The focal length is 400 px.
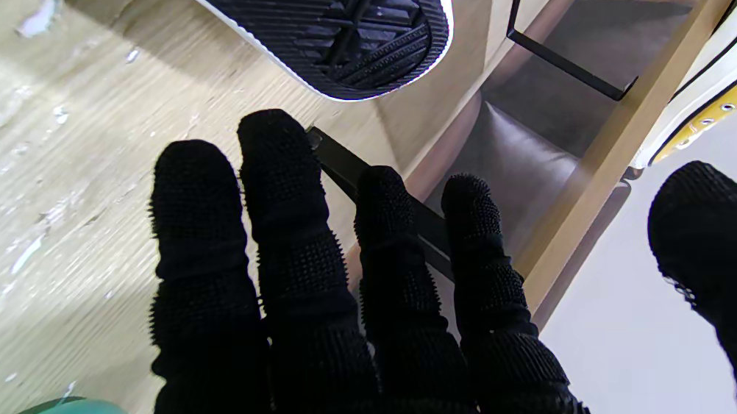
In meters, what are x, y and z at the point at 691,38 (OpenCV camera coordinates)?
(0.200, -0.104, 0.224)

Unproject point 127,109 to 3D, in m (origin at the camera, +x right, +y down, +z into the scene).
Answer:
(-0.084, -0.035, 0.148)

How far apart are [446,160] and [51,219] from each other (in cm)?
38.3

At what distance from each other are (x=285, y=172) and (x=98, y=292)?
0.521 feet

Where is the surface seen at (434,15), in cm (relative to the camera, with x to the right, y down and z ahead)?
(2.3, -6.6, 13.2)

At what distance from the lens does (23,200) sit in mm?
140

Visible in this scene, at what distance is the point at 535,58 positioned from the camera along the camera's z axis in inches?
18.89

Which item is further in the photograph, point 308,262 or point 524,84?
point 524,84

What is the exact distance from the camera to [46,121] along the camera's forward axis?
0.129 meters

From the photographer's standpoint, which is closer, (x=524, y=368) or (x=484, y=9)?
(x=524, y=368)

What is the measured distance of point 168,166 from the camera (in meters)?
0.081

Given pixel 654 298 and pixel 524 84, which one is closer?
pixel 654 298

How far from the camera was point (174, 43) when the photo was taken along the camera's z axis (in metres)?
0.145

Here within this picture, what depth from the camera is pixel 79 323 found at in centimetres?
19.7

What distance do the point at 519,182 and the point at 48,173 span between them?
416 mm

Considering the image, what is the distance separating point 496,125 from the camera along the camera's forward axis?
0.474 meters

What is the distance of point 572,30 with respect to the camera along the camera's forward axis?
47.6 cm

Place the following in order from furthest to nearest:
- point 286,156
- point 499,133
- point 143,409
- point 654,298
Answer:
point 499,133
point 654,298
point 143,409
point 286,156

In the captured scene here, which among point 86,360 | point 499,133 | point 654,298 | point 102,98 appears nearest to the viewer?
point 102,98

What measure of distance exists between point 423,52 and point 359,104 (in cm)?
13.5

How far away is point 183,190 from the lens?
0.079m

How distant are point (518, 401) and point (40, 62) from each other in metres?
0.150

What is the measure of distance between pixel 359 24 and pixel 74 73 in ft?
0.285
